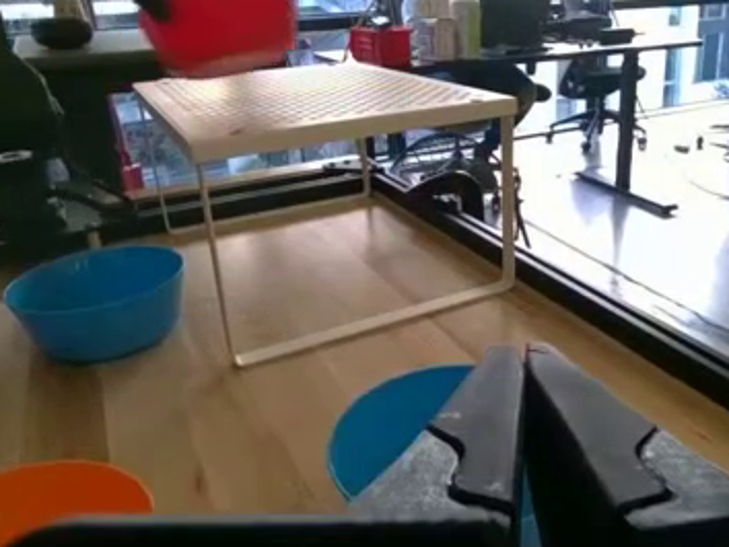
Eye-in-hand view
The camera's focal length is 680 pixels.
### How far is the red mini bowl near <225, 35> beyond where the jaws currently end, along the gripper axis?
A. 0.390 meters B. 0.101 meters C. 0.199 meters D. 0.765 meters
A.

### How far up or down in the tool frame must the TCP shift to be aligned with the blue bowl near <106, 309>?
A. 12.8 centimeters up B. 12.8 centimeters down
B.

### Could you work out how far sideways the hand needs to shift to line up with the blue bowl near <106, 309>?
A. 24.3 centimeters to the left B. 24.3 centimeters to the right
A.

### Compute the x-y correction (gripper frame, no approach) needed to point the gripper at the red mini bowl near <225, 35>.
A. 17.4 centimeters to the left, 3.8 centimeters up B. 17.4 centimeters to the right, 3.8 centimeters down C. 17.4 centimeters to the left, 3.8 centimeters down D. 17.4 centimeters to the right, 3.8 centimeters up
A.

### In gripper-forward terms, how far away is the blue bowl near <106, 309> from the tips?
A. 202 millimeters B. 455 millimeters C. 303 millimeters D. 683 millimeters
C.

